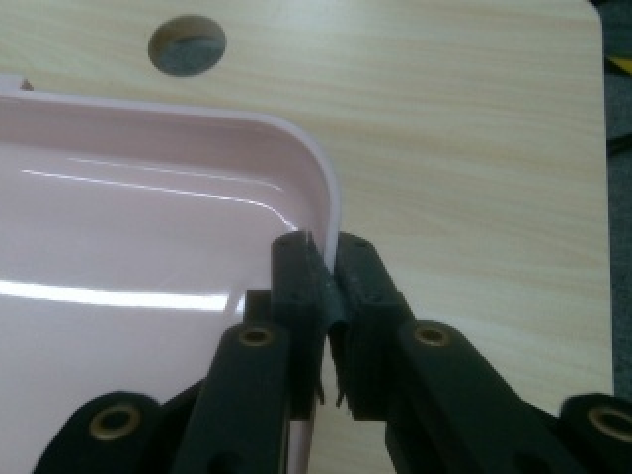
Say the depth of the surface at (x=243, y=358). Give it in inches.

2.5 in

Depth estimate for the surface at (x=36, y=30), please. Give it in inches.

10.2 in

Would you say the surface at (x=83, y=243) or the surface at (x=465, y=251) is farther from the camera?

the surface at (x=465, y=251)

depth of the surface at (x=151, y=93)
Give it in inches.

9.7 in

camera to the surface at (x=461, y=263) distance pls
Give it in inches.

8.7 in

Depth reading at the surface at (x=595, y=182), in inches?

9.4 in

